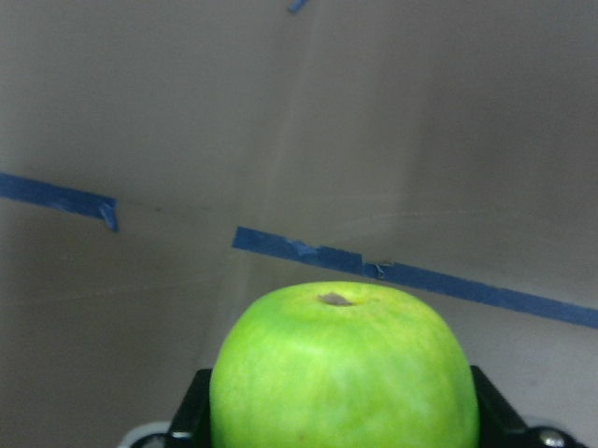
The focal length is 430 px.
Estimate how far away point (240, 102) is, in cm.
18.3
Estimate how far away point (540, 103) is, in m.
0.202
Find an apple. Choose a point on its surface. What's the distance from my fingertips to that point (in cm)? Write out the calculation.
Where the fingertips would meet: at (335, 380), depth: about 16.0 cm
Apple: at (327, 364), depth: about 12.6 cm
Forward = object depth - fingertip depth = 12.6 - 16.0 = -3.4 cm
Right of the fingertips: about -0.5 cm
Down from the fingertips: about -1.7 cm
Total distance = sqrt(forward^2 + right^2 + down^2) = sqrt((-3.4)^2 + (-0.5)^2 + (-1.7)^2) = 3.8 cm
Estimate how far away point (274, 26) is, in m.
0.181
